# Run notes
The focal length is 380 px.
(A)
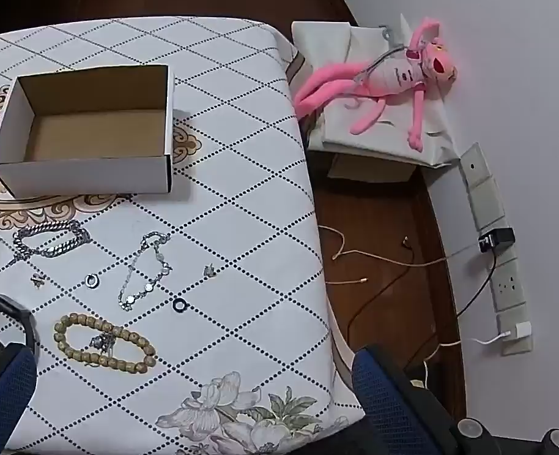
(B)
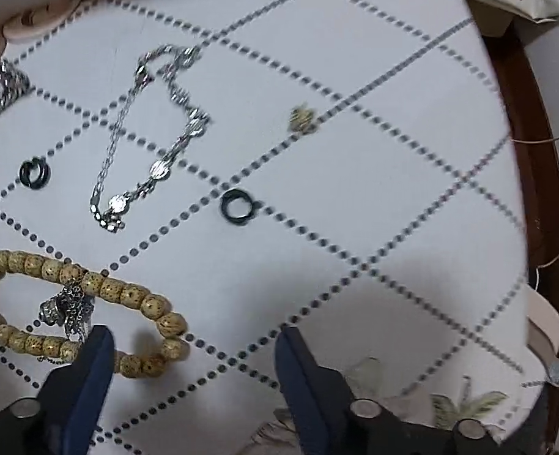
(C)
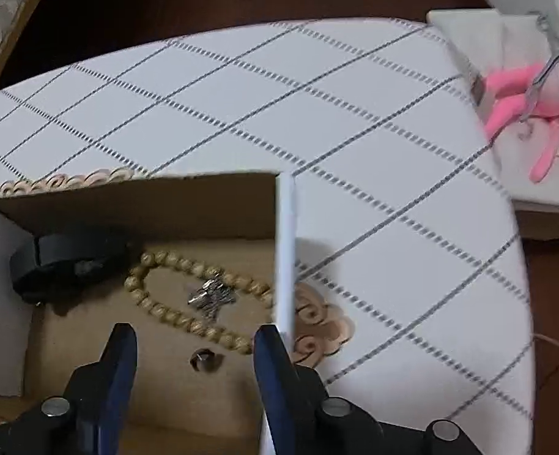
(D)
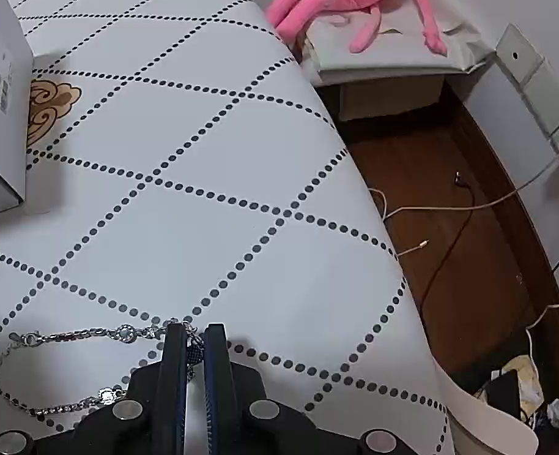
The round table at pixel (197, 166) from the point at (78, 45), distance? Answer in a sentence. The real-world distance between the round table at pixel (197, 166) and the point at (78, 45) is approximately 12.7 cm.
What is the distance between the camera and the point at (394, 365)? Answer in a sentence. Looking through the camera, the point at (394, 365) is about 13.5 cm away.
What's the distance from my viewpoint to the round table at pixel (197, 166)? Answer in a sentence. The camera sees the round table at pixel (197, 166) at a depth of 16.2 cm.
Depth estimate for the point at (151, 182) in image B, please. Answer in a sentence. The distance between the lens and the point at (151, 182) in image B is 13.9 cm.
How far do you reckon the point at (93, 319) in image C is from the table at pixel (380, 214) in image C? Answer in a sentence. Going straight from the point at (93, 319) in image C to the table at pixel (380, 214) in image C covers 18.4 cm.
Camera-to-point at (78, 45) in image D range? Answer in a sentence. The picture puts the point at (78, 45) in image D at a depth of 19.3 cm.
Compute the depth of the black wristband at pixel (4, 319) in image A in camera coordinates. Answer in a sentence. The black wristband at pixel (4, 319) in image A lies at roughly 28.2 cm from the camera.
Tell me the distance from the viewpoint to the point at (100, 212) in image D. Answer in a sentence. The scene depth at the point at (100, 212) in image D is 15.0 cm.
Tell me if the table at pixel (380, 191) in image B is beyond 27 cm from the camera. No
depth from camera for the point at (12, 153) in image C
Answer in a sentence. The point at (12, 153) in image C sits 26.7 cm from the camera.
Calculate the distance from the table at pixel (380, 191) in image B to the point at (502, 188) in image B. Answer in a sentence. As the crow flies, the table at pixel (380, 191) in image B to the point at (502, 188) in image B is 6.7 cm.
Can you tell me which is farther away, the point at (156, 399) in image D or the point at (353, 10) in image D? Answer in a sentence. Measured from the camera, the farther of the point at (156, 399) in image D and the point at (353, 10) in image D is the point at (353, 10) in image D.
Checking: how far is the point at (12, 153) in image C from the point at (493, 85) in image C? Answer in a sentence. In the real scene, the point at (12, 153) in image C and the point at (493, 85) in image C are separated by 66.6 cm, point to point.
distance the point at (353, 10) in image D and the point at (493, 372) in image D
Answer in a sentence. The 3D distance between the point at (353, 10) in image D and the point at (493, 372) in image D comes to 65.6 cm.
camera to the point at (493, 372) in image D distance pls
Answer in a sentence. The distance from the camera to the point at (493, 372) in image D is 49.6 cm.
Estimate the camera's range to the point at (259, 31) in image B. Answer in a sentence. The point at (259, 31) in image B appears at a camera distance of 15.0 cm.
